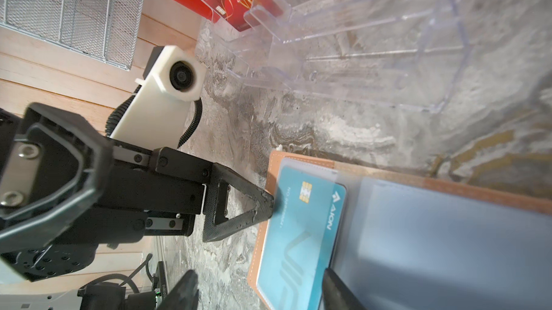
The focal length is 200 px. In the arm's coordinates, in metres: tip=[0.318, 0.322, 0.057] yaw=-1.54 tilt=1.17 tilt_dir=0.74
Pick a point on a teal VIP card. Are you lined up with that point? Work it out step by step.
Teal VIP card: at (301, 232)
Spot straight below the gripper: (324, 273)
Gap right in the picture ≈ -0.008 m
Gap up in the picture ≈ 0.021 m
Picture right, in the arm's axes = (cos(yaw), sin(yaw)) = (cos(-1.54), sin(-1.54)) = (0.031, -1.000)
Picture up, in the arm's axes = (-sin(yaw), cos(yaw)) = (1.000, 0.031)
Move = gap right × picture right + gap up × picture up = -0.008 × (0.031, -1.000) + 0.021 × (1.000, 0.031) = (0.021, 0.009) m
Target = tip + move = (0.318, 0.322) + (0.021, 0.009) = (0.339, 0.331) m
Length of the move = √(0.021² + 0.009²) = 0.023 m
Lined up (within 0.02 m)? 0.023 ≥ 0.02, so no
